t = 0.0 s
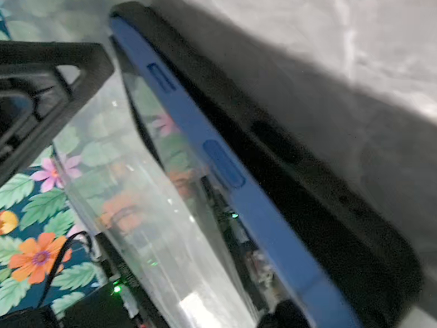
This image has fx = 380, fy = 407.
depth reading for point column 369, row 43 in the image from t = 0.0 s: 7.2 centimeters
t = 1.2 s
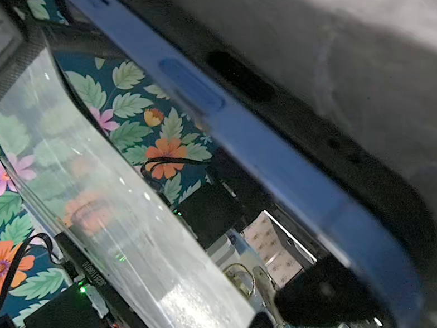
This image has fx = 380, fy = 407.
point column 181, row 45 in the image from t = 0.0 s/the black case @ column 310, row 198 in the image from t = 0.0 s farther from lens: Point column 181, row 45 in the image from t = 0.0 s
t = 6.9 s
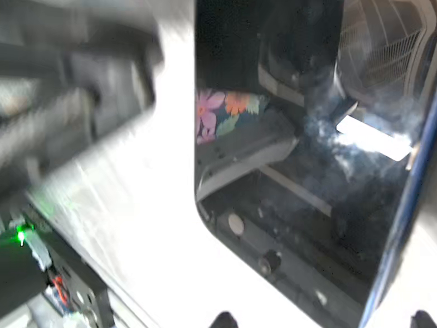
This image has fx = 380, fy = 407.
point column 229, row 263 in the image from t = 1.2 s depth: 10.6 centimeters
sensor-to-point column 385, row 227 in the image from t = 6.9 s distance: 8.6 centimeters
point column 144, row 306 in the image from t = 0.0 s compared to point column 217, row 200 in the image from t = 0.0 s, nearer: Point column 217, row 200 in the image from t = 0.0 s
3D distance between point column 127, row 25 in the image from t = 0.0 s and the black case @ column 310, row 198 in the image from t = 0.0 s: 9.3 centimeters
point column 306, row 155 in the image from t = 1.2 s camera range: 7.0 centimeters
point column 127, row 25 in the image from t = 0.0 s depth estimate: 14.4 centimeters
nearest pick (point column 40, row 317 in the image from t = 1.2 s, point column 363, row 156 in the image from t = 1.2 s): Point column 363, row 156 in the image from t = 1.2 s
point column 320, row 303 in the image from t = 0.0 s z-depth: 7.9 centimeters
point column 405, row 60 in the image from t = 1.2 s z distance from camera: 5.4 centimeters
